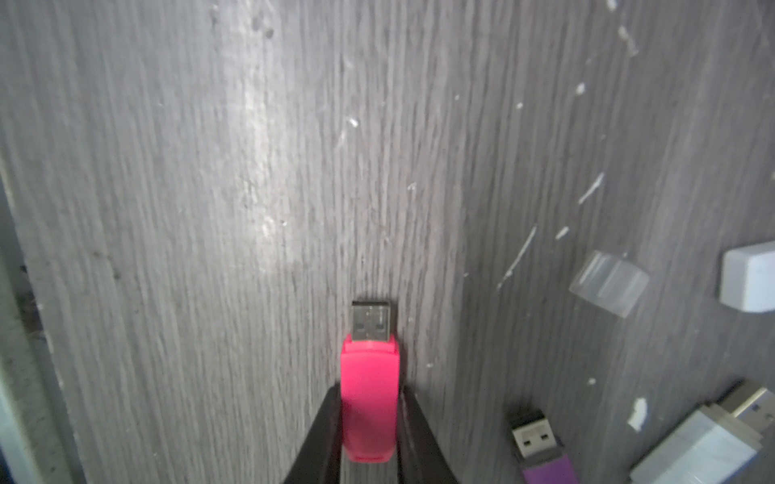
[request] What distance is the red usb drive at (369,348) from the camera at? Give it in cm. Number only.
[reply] 8.2
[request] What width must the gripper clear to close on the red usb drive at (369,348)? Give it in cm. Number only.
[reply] 1.8
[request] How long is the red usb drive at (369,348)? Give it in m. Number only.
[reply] 0.052
